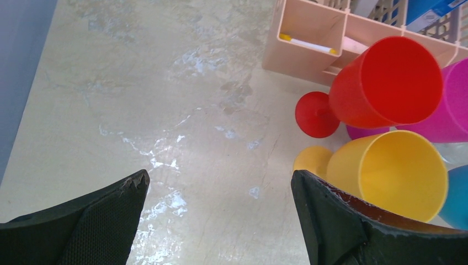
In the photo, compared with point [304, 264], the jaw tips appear higher.
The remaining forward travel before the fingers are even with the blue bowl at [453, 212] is 0.6 in.
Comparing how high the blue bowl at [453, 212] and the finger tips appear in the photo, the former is lower.
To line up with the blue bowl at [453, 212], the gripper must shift right.
